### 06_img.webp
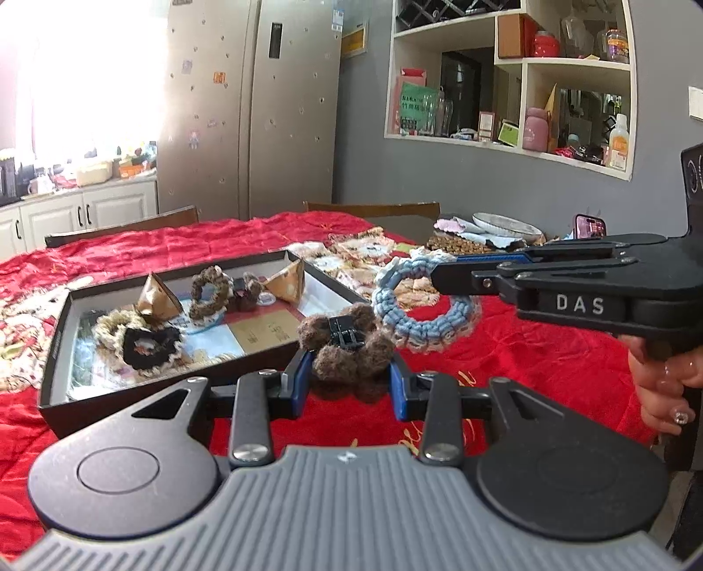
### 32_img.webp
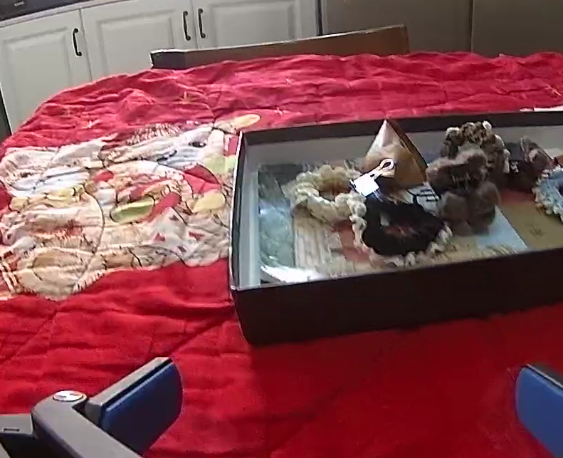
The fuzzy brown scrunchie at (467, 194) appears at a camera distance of 34.2 centimetres.
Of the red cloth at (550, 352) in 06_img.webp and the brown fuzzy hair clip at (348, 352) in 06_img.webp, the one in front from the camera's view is the brown fuzzy hair clip.
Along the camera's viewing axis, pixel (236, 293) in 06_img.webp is 35.4 centimetres out.
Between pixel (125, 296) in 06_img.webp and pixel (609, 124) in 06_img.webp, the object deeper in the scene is pixel (609, 124) in 06_img.webp.
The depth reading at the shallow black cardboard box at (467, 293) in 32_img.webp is 27.8 centimetres.
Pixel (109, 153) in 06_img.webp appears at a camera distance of 156.4 centimetres.
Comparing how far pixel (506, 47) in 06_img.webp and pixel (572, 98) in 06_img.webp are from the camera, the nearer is pixel (506, 47) in 06_img.webp.
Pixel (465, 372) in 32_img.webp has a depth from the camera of 25.5 centimetres.
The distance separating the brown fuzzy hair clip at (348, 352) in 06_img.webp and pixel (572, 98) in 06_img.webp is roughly 339.0 centimetres.
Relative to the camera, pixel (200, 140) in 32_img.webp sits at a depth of 54.4 centimetres.
